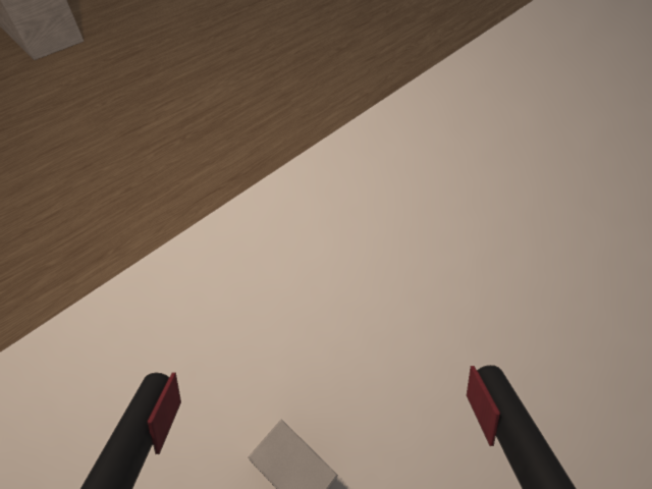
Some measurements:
distance camera point <79, 61>
Reply in plain English. Answer: Roughly 179.2 cm.
If you measured straight from point <538, 74> to the block at <290, 460> with a ruler, what would you get? Reply in plain English. Answer: The distance is about 59.2 cm.
From the camera, how far is the block at <290, 460>? Reply in plain English. Answer: The block at <290, 460> sits about 26.9 cm away.
